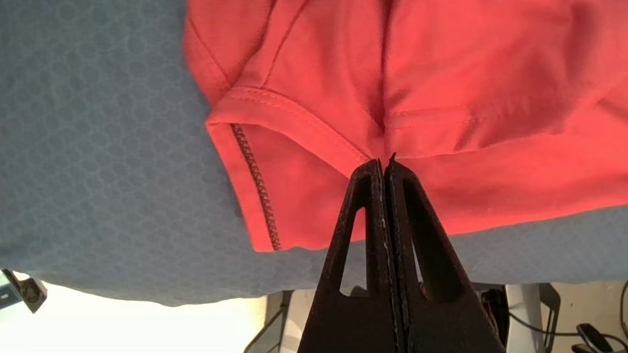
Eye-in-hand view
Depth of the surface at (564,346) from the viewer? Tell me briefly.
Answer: It's about 95.2 centimeters away.
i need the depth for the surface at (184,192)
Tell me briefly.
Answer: That's 19.6 centimeters.
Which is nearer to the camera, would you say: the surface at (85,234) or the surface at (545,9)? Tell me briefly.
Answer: The surface at (545,9) is closer to the camera.
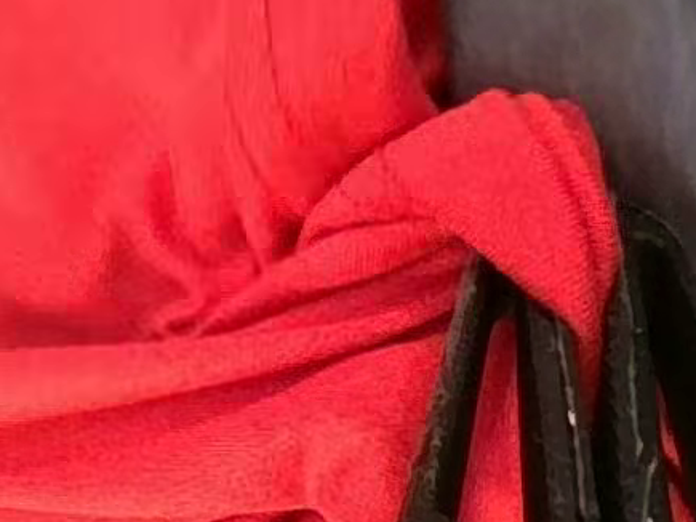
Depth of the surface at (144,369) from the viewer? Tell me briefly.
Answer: It's about 14.3 centimeters away.
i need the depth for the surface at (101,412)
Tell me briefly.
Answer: That's 15.2 centimeters.
